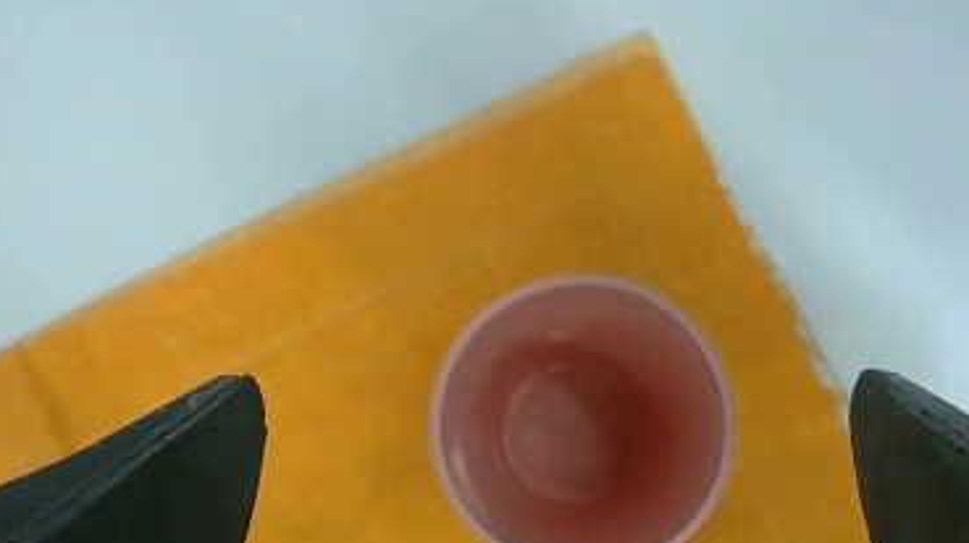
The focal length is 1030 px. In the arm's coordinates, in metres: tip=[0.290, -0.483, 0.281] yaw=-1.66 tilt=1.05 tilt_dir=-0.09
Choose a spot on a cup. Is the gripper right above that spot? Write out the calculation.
Cup: at (584, 428)
Where the gripper would land: (561, 438)
Gap right in the image ~ 0.009 m
Gap up in the image ~ 0.004 m
Image right, in the arm's axes = (cos(yaw), sin(yaw)) = (cos(-1.66), sin(-1.66)) = (-0.089, -0.996)
Image up, in the arm's axes = (-sin(yaw), cos(yaw)) = (0.996, -0.089)
Move = gap right * image right + gap up * image up = 0.009 * (-0.089, -0.996) + 0.004 * (0.996, -0.089) = (0.003, -0.009) m
New position = tip + move = (0.290, -0.483) + (0.003, -0.009) = (0.293, -0.492) m
Distance to move = sqrt(0.003**2 + (-0.009)**2) = 0.009 m
Lined up (within 0.02 m)? 0.009 < 0.02, so yes
